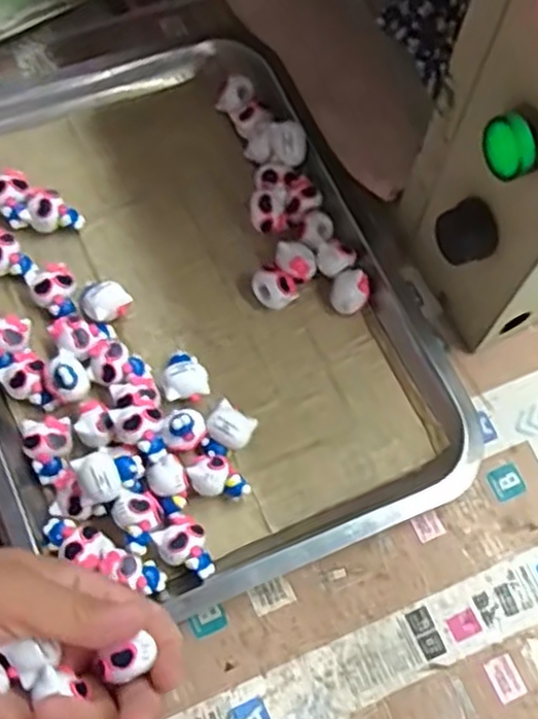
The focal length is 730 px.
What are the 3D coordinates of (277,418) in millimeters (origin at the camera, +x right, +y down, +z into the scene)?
(5, 37, 427)

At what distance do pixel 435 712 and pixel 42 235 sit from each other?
0.359 metres

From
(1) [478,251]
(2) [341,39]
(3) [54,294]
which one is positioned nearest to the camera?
(1) [478,251]

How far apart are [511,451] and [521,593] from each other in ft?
0.273

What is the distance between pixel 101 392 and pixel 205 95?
218mm

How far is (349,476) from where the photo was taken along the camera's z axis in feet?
1.353

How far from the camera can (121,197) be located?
48.9 centimetres

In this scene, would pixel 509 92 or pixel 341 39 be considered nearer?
pixel 509 92

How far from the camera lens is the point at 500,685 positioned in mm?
374

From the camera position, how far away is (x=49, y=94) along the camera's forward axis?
0.500 metres

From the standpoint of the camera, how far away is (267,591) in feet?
1.264

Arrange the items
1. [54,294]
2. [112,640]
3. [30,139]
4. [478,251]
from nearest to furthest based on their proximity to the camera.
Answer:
[112,640]
[478,251]
[54,294]
[30,139]

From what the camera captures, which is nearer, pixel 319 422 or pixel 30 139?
pixel 319 422

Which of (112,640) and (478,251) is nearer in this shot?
(112,640)

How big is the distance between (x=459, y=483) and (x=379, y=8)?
34.2cm

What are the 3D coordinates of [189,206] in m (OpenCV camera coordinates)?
(-0.050, -0.093, 0.488)

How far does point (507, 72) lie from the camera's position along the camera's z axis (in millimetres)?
344

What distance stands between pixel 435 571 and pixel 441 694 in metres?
0.066

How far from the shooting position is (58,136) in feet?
1.627

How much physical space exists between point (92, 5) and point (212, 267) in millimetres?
209

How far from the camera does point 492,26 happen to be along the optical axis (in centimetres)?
34.2

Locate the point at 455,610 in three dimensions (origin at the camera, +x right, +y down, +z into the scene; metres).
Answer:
(0.103, 0.139, 0.388)

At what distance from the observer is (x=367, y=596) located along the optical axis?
0.388m
